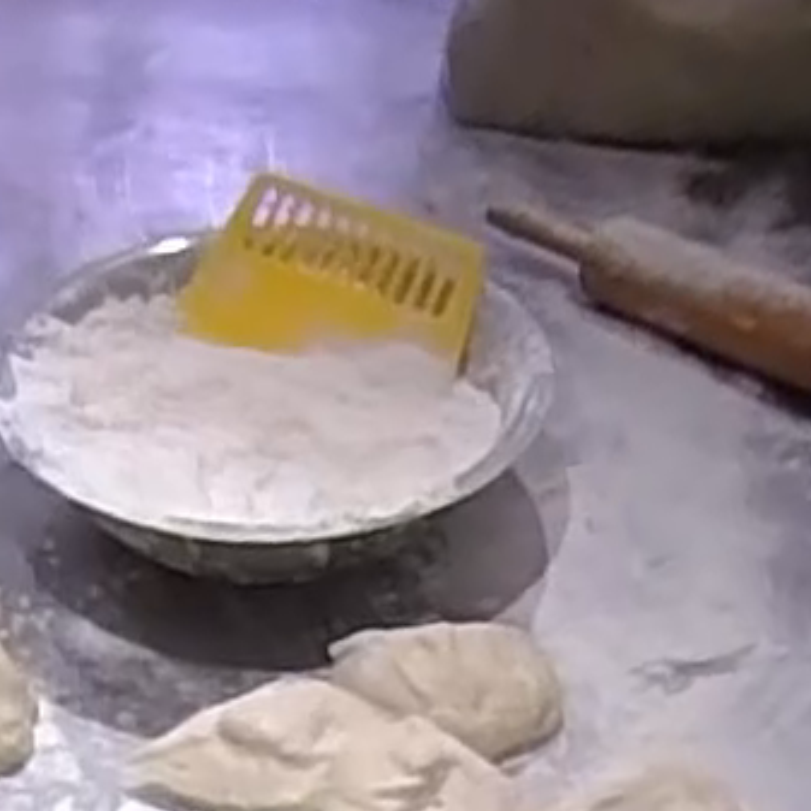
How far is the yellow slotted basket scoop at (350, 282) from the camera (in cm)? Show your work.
Opposite edges: (199, 255), (470, 331)
Physical span ≈ 16.2 cm
Span in pixels = sqrt((470 - 199)^2 + (331 - 255)^2) = 281 px
Focal length ≈ 1680 px
Distance = focal length * physical span / span in pixels = 1680 * 16.2 / 281 = 96.9 cm
